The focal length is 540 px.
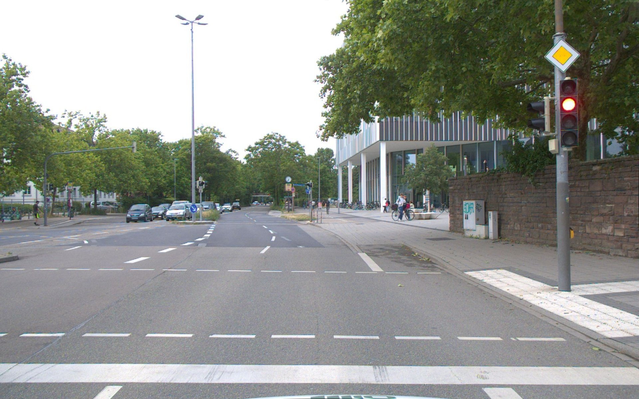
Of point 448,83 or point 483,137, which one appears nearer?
point 448,83

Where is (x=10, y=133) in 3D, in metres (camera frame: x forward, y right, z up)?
(42.22, -24.72, 4.69)

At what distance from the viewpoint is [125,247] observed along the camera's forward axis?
1785 cm

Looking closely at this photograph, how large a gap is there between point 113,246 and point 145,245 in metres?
1.05

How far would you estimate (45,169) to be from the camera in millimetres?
46370

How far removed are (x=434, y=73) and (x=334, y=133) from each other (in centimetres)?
923

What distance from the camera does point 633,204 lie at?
41.3ft

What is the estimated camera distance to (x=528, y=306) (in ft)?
26.4

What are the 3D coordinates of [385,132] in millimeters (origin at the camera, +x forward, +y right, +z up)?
(63661, 7239, 7227)

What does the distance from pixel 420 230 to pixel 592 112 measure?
429 inches

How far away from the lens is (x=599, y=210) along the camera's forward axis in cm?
1384

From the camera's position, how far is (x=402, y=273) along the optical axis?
39.0 ft

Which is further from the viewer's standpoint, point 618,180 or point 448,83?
point 448,83

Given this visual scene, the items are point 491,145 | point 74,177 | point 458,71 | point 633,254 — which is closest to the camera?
point 633,254

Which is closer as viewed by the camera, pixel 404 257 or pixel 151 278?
pixel 151 278

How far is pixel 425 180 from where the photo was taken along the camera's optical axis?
47.2 metres

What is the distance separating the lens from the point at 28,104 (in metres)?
41.3

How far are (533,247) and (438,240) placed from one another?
14.7 feet

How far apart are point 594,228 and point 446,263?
13.6 feet

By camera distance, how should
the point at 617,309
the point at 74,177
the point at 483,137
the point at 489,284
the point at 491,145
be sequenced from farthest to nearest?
the point at 491,145 > the point at 483,137 > the point at 74,177 > the point at 489,284 > the point at 617,309

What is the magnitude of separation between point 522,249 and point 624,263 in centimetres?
375

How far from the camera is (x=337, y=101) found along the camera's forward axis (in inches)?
735

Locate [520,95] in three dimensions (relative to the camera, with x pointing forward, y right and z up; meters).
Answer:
(22.31, 8.11, 3.98)
